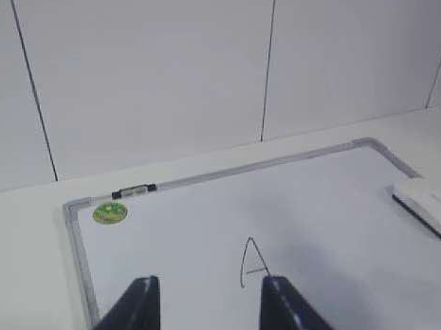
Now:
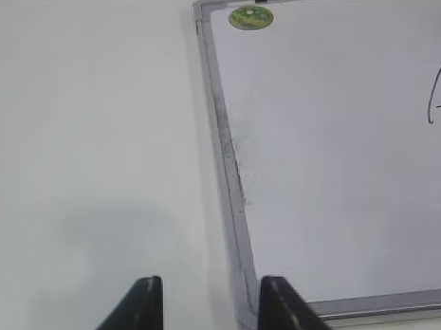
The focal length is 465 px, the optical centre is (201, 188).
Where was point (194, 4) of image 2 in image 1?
[64, 206]
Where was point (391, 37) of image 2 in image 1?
[213, 219]
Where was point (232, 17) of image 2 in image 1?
[96, 214]
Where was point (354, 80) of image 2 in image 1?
[190, 258]
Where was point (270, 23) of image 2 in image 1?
[125, 216]
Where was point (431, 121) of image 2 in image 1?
[242, 286]
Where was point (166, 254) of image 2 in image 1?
out of view
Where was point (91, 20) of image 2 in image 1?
out of view
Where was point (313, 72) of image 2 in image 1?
[160, 256]
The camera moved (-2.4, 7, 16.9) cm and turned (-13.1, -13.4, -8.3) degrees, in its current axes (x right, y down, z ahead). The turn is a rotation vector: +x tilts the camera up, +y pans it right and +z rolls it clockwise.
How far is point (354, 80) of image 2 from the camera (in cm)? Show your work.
Same point in image 1: (190, 258)
Lens distortion: small
With the camera's turn undone = (190, 258) rotated by (13.1, 13.4, 8.3) degrees = (298, 157)
Disparity in y = 157 - 80 = 77 px
Pixels from centre = 157 - 188 = -31 px
Depth = (focal length · move down - pixels from centre · move ahead) / disparity = (465 · 7 - (-31) · 16.9) / 77 = (3255 - (-523.9)) / 77 = 3778.9 / 77 = 49.1 cm
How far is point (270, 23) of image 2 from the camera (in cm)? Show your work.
Same point in image 1: (125, 216)
Lens distortion: small
With the camera's turn undone = (125, 216) rotated by (13.1, 13.4, 8.3) degrees = (239, 106)
Disparity in y = 106 - 23 = 83 px
Pixels from centre = 106 - 188 = -82 px
Depth = (focal length · move down - pixels from centre · move ahead) / disparity = (465 · 7 - (-82) · 16.9) / 83 = (3255 - (-1385.8)) / 83 = 4640.8 / 83 = 55.9 cm
